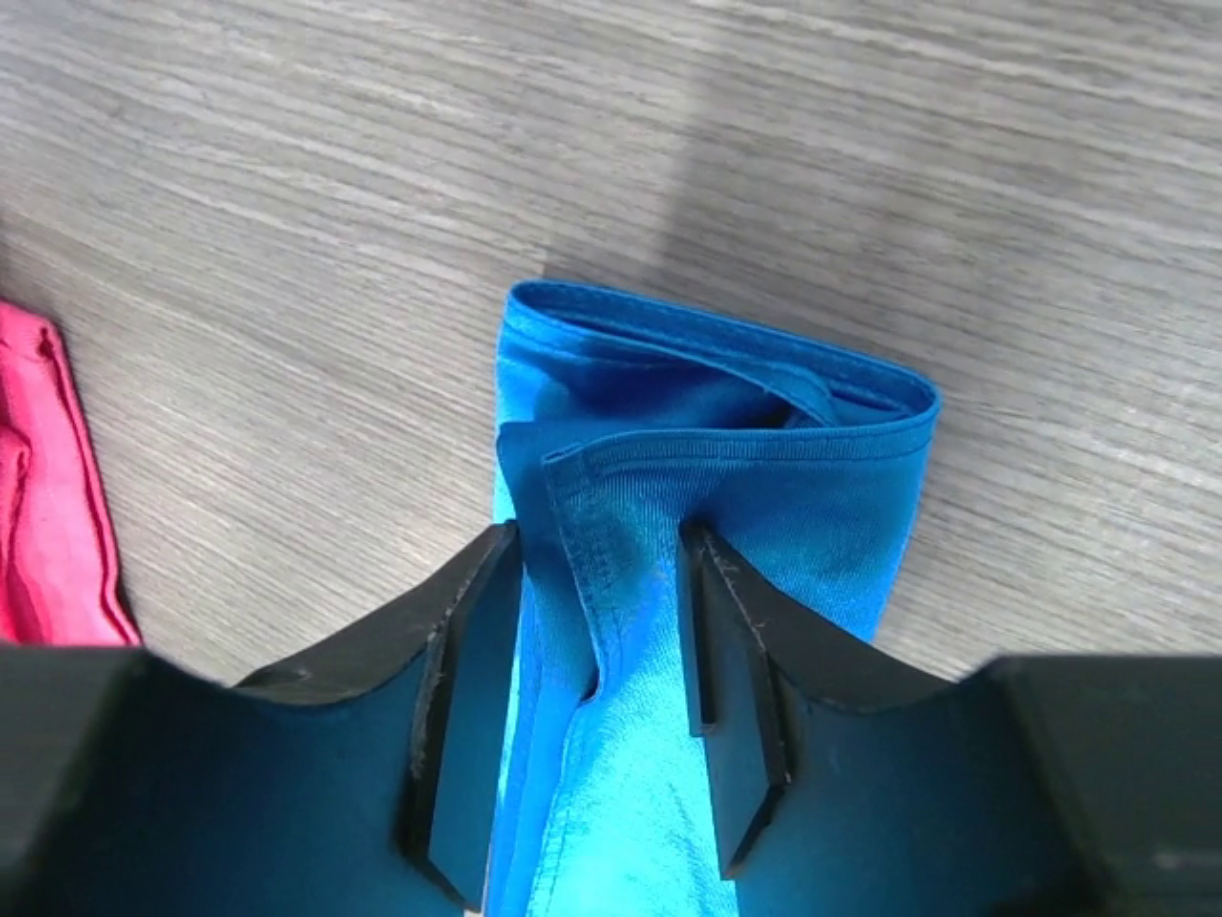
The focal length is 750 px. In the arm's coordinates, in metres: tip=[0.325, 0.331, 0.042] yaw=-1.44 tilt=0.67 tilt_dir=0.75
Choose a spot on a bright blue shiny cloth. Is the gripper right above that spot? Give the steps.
Bright blue shiny cloth: pixel (655, 415)
Spot straight below the gripper: (599, 548)
Gap right in the picture ~ 0.009 m
Gap up in the picture ~ 0.027 m
Picture right, in the arm's axes = (cos(yaw), sin(yaw)) = (cos(-1.44), sin(-1.44)) = (0.130, -0.991)
Picture up, in the arm's axes = (-sin(yaw), cos(yaw)) = (0.991, 0.130)
Move = gap right * picture right + gap up * picture up = 0.009 * (0.130, -0.991) + 0.027 * (0.991, 0.130) = (0.028, -0.005) m
Target = tip + move = (0.325, 0.331) + (0.028, -0.005) = (0.353, 0.326) m
Distance to move = sqrt(0.028**2 + (-0.005)**2) = 0.028 m
Lined up (within 0.02 m)? 0.028 >= 0.02, so no
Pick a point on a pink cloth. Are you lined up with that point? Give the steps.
Pink cloth: pixel (58, 535)
Spot straight below the gripper: (599, 548)
Gap right in the picture ~ -0.226 m
Gap up in the picture ~ -0.051 m
Picture right, in the arm's axes = (cos(yaw), sin(yaw)) = (cos(-1.44), sin(-1.44)) = (0.130, -0.991)
Picture up, in the arm's axes = (-sin(yaw), cos(yaw)) = (0.991, 0.130)
Move = gap right * picture right + gap up * picture up = -0.226 * (0.130, -0.991) + (-0.051) * (0.991, 0.130) = (-0.080, 0.217) m
Target = tip + move = (0.325, 0.331) + (-0.080, 0.217) = (0.245, 0.548) m
Distance to move = sqrt((-0.080)**2 + 0.217**2) = 0.231 m
Lined up (within 0.02 m)? 0.231 >= 0.02, so no
